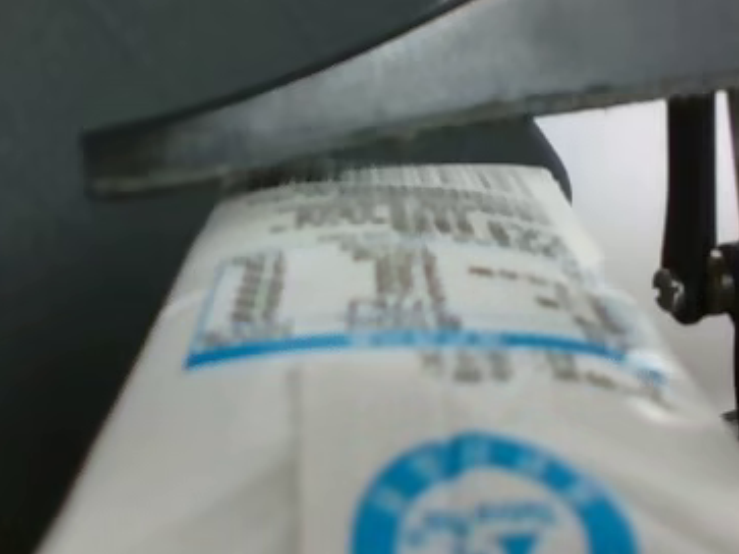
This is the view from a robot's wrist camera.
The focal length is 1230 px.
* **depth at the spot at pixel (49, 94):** 46.8 centimetres
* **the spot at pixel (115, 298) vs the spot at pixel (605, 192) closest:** the spot at pixel (115, 298)
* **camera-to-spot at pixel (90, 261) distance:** 46.4 centimetres
